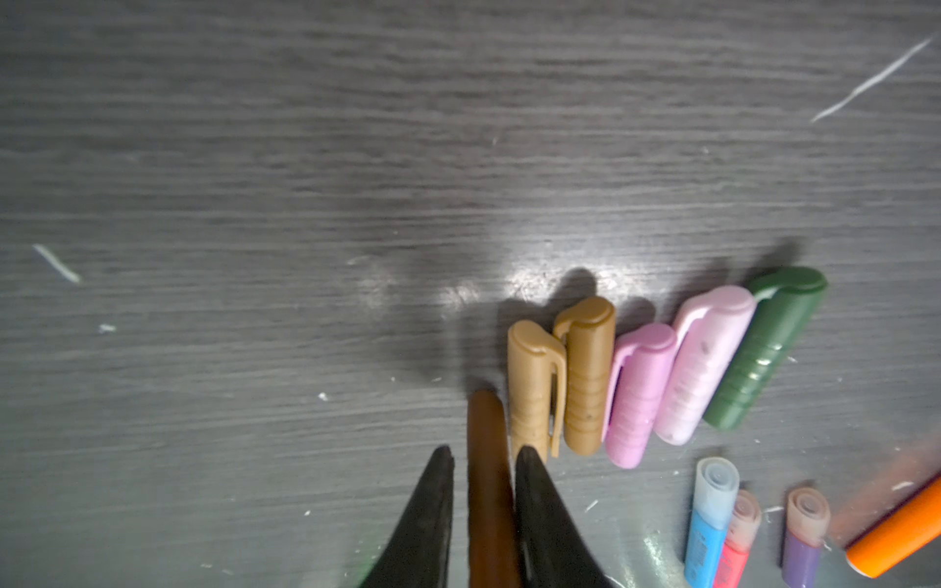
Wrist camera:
1. How far does the hand need to go straight ahead to be even with the green cap at (789, 290)? Give it in centimeters. Digits only.
1.6
2. How far does the hand need to go straight ahead to be even with the brown pen cap at (583, 329)? Give it in centimeters. Digits only.
1.0
3. In which direction and by how much should the end effector translate sideways to align with the green cap at (789, 290)? Give it in centimeters. Digits only. Use signs: + is right.
8.4
4. Gripper needs to go left or right to reach the brown pen cap at (583, 329)?
right
